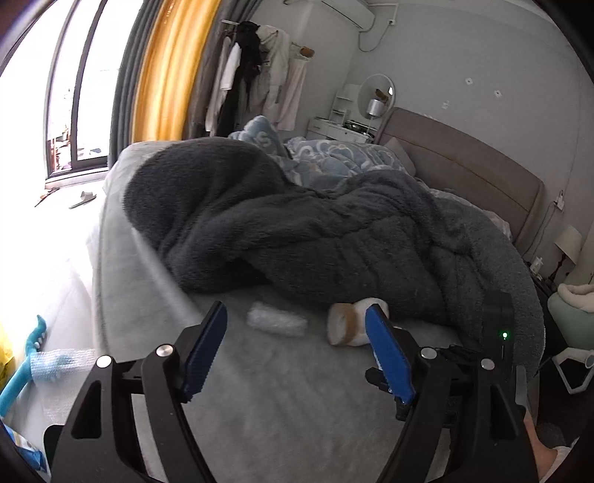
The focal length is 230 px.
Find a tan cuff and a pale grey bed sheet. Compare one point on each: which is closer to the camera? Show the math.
Tan cuff: at (343, 323), depth ~ 25.4 cm
Pale grey bed sheet: at (260, 401), depth ~ 17.4 cm
Depths: 17.4 < 25.4
Closer to the camera: pale grey bed sheet
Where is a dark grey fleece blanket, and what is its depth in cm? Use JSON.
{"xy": [297, 230], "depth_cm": 26.3}
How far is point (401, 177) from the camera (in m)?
0.460
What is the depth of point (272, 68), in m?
1.398
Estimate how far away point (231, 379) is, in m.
0.185
